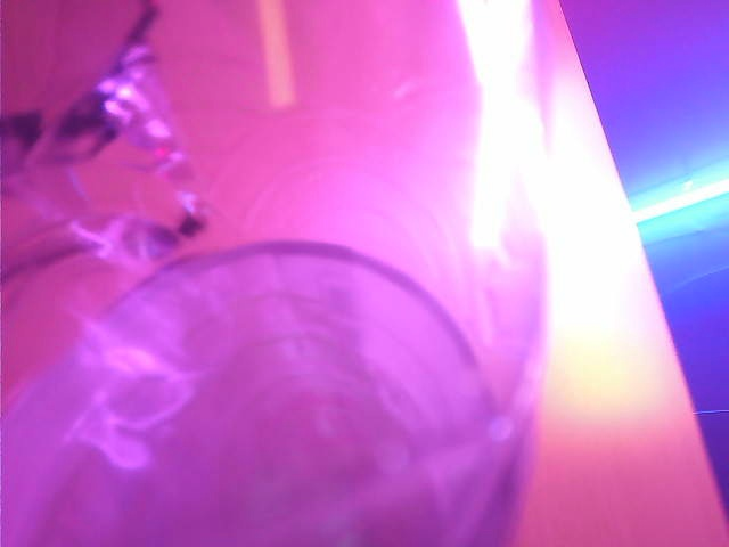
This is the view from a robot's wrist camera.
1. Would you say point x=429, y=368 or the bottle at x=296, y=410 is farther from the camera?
point x=429, y=368
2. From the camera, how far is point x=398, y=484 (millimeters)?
250 millimeters
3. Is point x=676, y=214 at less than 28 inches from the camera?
no
